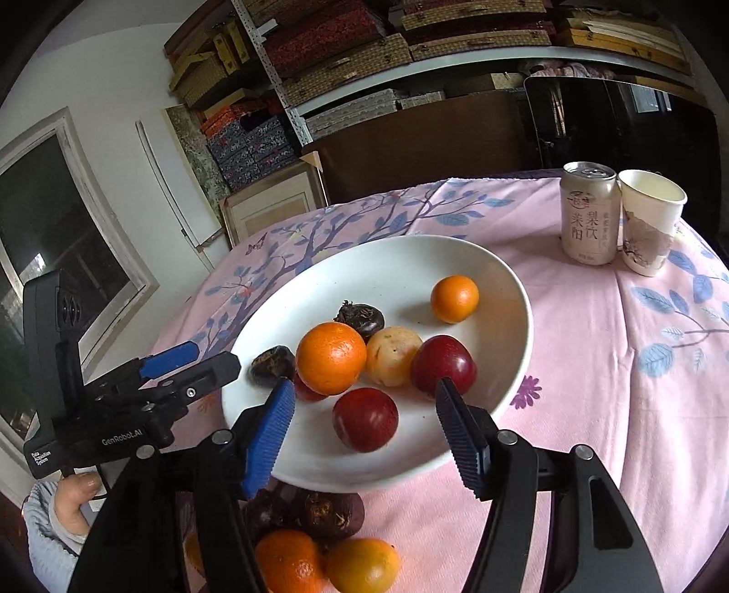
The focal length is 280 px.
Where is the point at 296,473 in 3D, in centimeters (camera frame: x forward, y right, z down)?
(14.0, -4.1, 9.4)

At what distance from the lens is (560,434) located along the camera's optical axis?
126mm

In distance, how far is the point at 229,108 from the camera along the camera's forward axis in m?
1.071

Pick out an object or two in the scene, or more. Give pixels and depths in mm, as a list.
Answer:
- plate [510, 283]: 191 mm

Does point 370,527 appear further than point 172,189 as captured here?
No

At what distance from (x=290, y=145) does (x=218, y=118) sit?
518 mm

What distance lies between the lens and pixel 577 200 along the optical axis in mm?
180

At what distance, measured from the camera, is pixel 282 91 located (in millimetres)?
879

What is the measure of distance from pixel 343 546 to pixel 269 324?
8.90 inches

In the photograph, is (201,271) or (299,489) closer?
(299,489)

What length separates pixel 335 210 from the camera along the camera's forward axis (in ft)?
1.784

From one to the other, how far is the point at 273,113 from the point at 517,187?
129.5cm

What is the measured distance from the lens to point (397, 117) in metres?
0.868

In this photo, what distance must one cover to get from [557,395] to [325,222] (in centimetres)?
46.0

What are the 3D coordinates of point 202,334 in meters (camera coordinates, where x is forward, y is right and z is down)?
(0.372, -0.247, 0.034)

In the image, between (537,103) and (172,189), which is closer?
(537,103)

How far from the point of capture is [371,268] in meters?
0.303

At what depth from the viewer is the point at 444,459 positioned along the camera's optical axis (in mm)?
117
